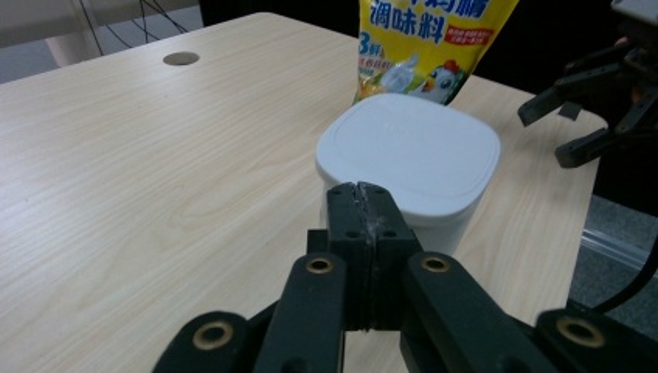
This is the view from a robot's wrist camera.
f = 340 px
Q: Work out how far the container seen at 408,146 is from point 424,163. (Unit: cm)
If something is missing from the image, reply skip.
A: 1.3cm.
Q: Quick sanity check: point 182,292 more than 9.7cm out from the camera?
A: Yes.
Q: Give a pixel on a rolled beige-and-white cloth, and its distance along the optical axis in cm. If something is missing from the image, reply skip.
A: skip
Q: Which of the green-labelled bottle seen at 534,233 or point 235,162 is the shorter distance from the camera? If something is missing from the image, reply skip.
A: skip
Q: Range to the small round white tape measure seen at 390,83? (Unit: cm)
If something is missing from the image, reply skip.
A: skip
